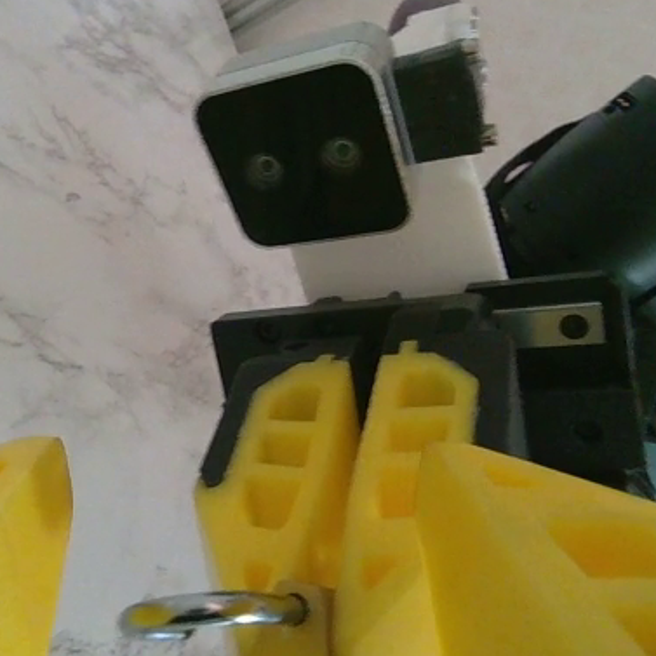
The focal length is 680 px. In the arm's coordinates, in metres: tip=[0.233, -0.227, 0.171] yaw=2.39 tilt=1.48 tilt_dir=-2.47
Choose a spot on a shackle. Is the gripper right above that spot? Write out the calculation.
Shackle: at (206, 611)
Going straight down, the gripper lands: left of the picture
Error right in the picture ≈ 0.000 m
Error up in the picture ≈ -0.018 m
Picture right, in the arm's axes = (cos(yaw), sin(yaw)) = (cos(2.39), sin(2.39)) = (-0.731, 0.683)
Picture up, in the arm's axes = (-sin(yaw), cos(yaw)) = (-0.683, -0.731)
Move = error right * picture right + error up * picture up = 0.000 * (-0.731, 0.683) + (-0.018) * (-0.683, -0.731) = (0.012, 0.013) m
New position = tip + move = (0.233, -0.227) + (0.012, 0.013) = (0.245, -0.214) m
Length of the move = sqrt(0.012^2 + 0.013^2) = 0.018 m
Lined up (within 0.02 m)? 0.018 < 0.02, so yes
